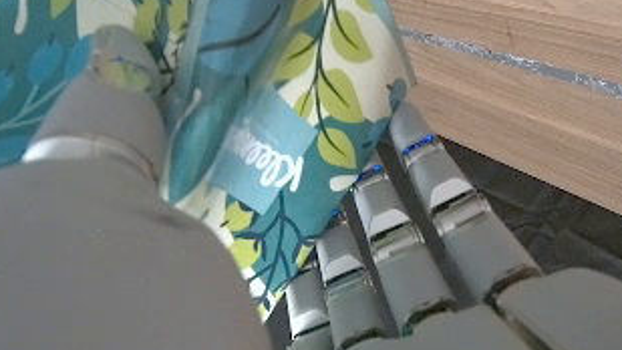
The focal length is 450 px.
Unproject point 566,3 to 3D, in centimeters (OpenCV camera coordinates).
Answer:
(19.2, -11.7, 33.6)

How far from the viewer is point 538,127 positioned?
20.26 inches

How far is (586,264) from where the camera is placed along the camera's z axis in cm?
54.9

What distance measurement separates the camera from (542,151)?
550mm

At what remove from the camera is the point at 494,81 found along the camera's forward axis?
0.497 m

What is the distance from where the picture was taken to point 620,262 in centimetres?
52.7

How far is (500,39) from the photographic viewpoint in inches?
16.82

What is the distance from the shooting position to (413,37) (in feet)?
1.782

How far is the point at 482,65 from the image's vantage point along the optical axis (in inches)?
19.27

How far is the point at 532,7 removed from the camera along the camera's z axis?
0.365 meters
